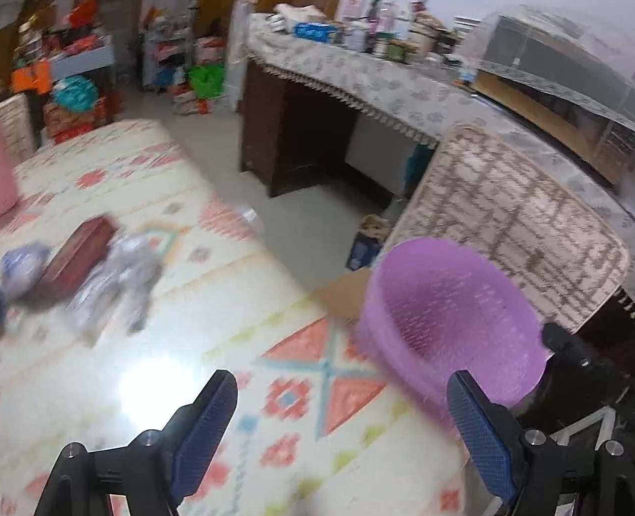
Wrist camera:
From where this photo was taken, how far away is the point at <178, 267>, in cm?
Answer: The distance between the lens and the point at <178, 267> is 27.6 cm.
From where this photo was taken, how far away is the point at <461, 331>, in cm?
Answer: The distance between the lens and the point at <461, 331> is 39.4 cm.
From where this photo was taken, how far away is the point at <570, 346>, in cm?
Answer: The distance between the lens and the point at <570, 346> is 13.4 cm.
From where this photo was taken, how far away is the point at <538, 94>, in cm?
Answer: The distance between the lens and the point at <538, 94> is 58.2 cm.
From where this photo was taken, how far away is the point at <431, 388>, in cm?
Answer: The distance between the lens and the point at <431, 388> is 21.3 cm.
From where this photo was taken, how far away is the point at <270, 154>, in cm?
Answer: The distance between the lens and the point at <270, 154> is 154.9 cm.
